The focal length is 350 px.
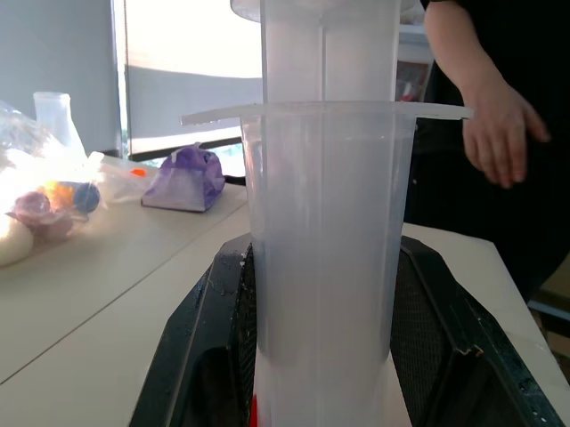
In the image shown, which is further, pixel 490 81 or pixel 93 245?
pixel 490 81

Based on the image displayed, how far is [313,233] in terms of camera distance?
0.240 ft

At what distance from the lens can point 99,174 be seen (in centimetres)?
47.6

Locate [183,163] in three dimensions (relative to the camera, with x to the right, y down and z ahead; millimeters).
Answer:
(-150, -78, 512)

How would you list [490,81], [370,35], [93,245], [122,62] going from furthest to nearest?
[122,62]
[490,81]
[93,245]
[370,35]

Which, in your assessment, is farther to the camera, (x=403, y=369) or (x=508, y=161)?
(x=508, y=161)

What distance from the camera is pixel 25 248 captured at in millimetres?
342

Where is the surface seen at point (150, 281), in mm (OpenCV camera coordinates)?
(-133, 65, 345)

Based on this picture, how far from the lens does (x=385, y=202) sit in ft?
0.24

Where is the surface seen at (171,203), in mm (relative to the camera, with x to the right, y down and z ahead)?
(-167, -19, 512)

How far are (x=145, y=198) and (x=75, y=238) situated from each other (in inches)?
4.90

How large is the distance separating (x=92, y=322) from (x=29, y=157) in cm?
22.9

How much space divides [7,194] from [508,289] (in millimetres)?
562

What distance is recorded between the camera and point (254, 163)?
76 mm

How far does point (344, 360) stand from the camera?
0.270ft

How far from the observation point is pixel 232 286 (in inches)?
2.78

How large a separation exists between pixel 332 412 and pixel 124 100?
1054mm

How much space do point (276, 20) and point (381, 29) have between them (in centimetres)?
2.2

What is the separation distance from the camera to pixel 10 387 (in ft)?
0.72

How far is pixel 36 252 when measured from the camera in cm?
36.6

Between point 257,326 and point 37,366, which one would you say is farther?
point 37,366

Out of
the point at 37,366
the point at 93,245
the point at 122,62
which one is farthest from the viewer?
the point at 122,62

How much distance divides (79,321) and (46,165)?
0.21 m
